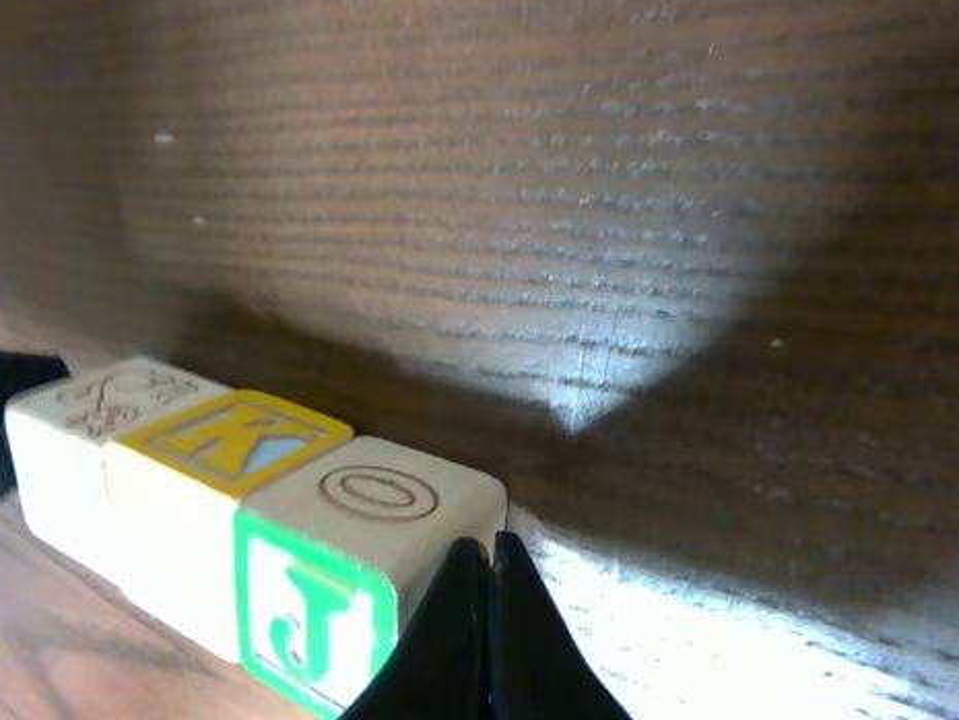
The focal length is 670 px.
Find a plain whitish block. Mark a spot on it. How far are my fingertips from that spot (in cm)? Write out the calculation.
Where the fingertips would meet: pixel (471, 591), depth ≈ 9.5 cm
Plain whitish block: pixel (62, 417), depth ≈ 11.5 cm
Forward = object depth - fingertip depth = 11.5 - 9.5 = 2.0 cm
Right of the fingertips ≈ -7.1 cm
Down from the fingertips ≈ -2.2 cm
Total distance = sqrt(forward^2 + right^2 + down^2) = sqrt(2.0^2 + (-7.1)^2 + (-2.2)^2) = 7.7 cm
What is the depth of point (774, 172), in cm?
7.8
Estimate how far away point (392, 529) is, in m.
0.092
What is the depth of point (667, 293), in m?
0.088
